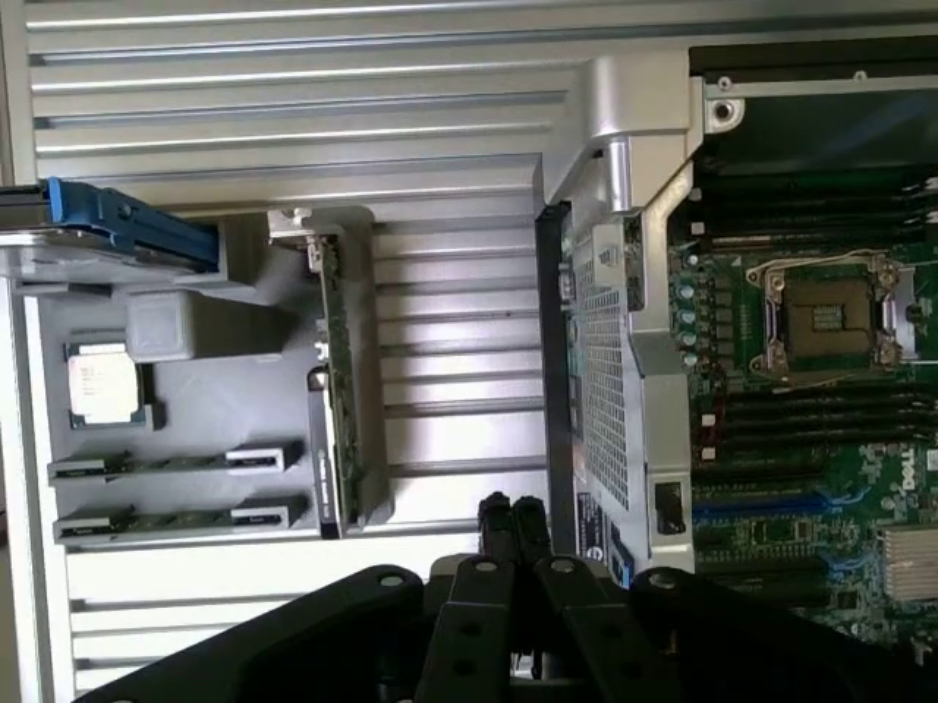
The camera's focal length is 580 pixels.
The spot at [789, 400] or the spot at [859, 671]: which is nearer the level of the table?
the spot at [789, 400]
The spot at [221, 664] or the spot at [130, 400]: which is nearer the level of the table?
the spot at [130, 400]
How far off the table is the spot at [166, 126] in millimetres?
about 0 mm
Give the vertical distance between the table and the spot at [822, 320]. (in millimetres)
about 16 mm
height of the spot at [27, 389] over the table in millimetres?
about 0 mm
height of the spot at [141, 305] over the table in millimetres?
about 146 mm
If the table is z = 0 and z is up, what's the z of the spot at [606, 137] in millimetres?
about 161 mm
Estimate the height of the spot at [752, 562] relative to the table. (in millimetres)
about 16 mm
